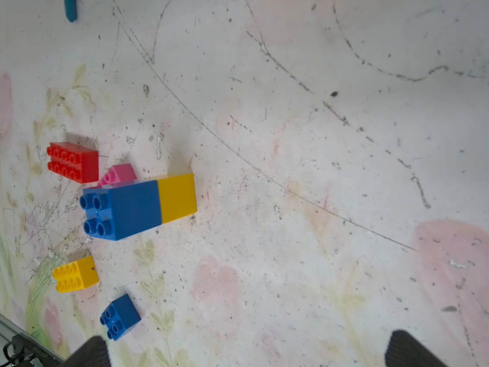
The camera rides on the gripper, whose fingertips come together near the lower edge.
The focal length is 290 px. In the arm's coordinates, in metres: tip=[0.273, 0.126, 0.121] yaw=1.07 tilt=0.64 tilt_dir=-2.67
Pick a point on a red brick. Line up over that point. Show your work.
Red brick: pixel (72, 163)
Going straight down, the gripper lands at: (336, 251)
Offset right in the image ≈ -0.265 m
Offset up in the image ≈ 0.047 m
Image right, in the arm's axes = (cos(yaw), sin(yaw)) = (cos(1.07), sin(1.07)) = (0.480, 0.877)
Image up, in the arm's axes = (-sin(yaw), cos(yaw)) = (-0.877, 0.480)
Move = offset right · image right + offset up · image up = -0.265 · (0.480, 0.877) + 0.047 · (-0.877, 0.480) = (-0.168, -0.210) m
Target = tip + move = (0.273, 0.126) + (-0.168, -0.210) = (0.105, -0.084) m
Distance to move = √((-0.168)² + (-0.210)²) = 0.269 m
Lined up before the move (within 0.02 m)? 0.269 ≥ 0.02, so no
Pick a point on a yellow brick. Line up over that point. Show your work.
Yellow brick: pixel (74, 275)
Going straight down, the gripper lands at: (336, 251)
Offset right in the image ≈ -0.297 m
Offset up in the image ≈ -0.077 m
Image right, in the arm's axes = (cos(yaw), sin(yaw)) = (cos(1.07), sin(1.07)) = (0.480, 0.877)
Image up, in the arm's axes = (-sin(yaw), cos(yaw)) = (-0.877, 0.480)
Move = offset right · image right + offset up · image up = -0.297 · (0.480, 0.877) + (-0.077) · (-0.877, 0.480) = (-0.075, -0.297) m
Target = tip + move = (0.273, 0.126) + (-0.075, -0.297) = (0.198, -0.171) m
Distance to move = √((-0.075)² + (-0.297)²) = 0.306 m
Lined up before the move (within 0.02 m)? 0.306 ≥ 0.02, so no
